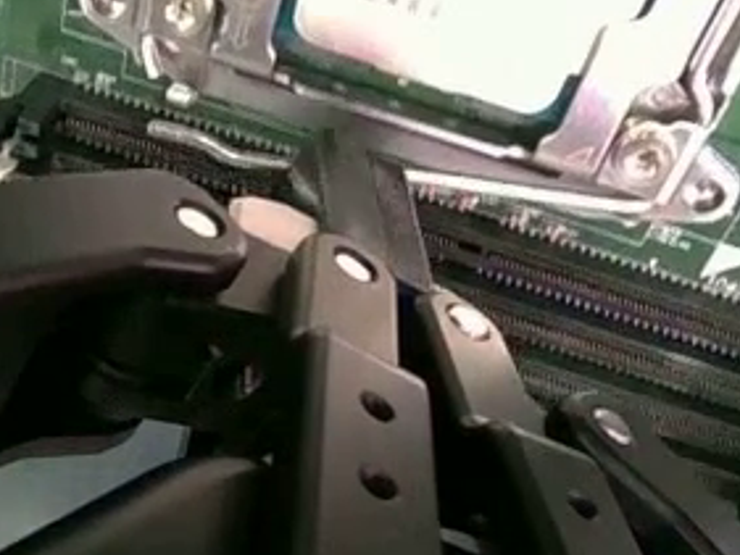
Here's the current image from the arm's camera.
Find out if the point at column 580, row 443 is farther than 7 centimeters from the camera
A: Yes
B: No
A
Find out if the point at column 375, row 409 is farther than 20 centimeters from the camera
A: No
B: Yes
A
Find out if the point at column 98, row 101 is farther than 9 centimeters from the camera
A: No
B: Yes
B
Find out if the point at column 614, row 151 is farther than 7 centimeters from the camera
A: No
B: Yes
B
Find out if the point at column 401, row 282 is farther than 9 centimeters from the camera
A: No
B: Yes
B
